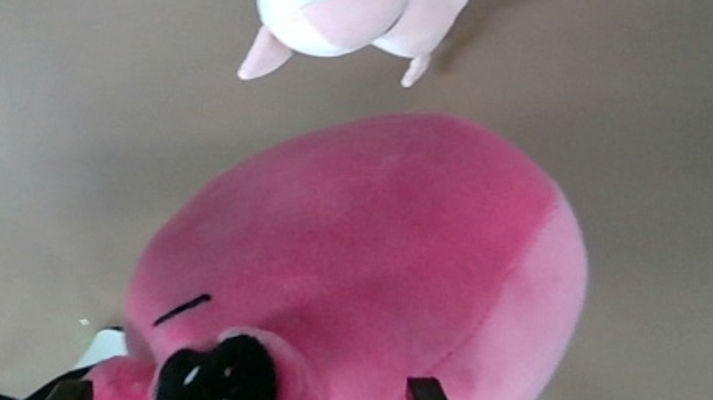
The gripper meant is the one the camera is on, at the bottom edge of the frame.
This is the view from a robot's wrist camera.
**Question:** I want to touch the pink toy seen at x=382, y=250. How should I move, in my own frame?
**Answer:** right: 3.5cm; up: 3.3cm; forward: 1.9cm

